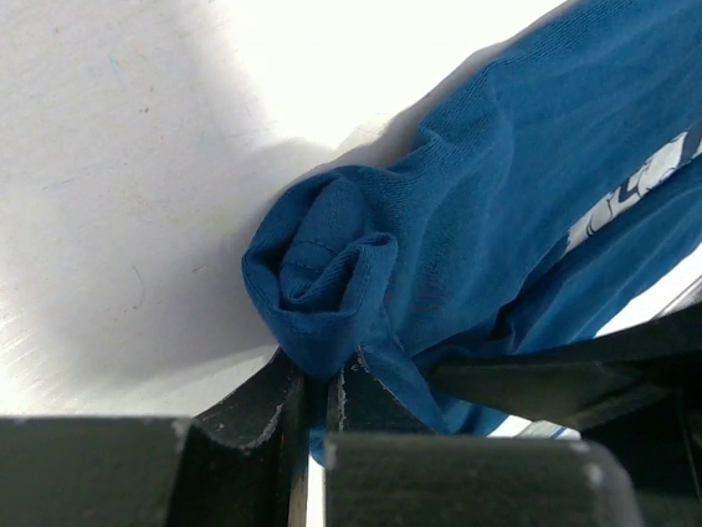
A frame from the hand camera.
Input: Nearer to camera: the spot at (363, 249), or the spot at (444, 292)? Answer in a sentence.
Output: The spot at (363, 249) is the nearer one.
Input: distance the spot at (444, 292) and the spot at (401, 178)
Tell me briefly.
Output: Straight line: 2.1 in.
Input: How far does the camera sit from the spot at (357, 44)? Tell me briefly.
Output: 4.2 in or so.
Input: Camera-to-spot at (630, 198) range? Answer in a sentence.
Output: Its depth is about 9.2 in.
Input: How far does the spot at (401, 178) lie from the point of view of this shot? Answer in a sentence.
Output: Its depth is about 4.8 in.
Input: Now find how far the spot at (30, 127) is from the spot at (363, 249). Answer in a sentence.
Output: I get 2.8 in.
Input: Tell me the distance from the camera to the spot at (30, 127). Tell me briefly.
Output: Looks like 3.2 in.
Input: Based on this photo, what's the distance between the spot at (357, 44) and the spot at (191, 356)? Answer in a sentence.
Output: It's about 3.5 in.
